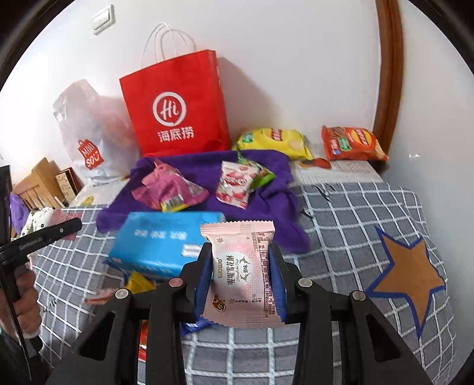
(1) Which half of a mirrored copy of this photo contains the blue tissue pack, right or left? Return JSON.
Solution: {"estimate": "right"}
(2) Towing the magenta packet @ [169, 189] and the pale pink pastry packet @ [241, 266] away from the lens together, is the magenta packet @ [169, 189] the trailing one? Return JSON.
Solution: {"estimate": "no"}
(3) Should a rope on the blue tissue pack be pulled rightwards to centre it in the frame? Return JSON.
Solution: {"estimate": "yes"}
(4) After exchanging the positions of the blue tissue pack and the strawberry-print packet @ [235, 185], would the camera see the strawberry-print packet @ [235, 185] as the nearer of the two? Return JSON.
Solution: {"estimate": "yes"}
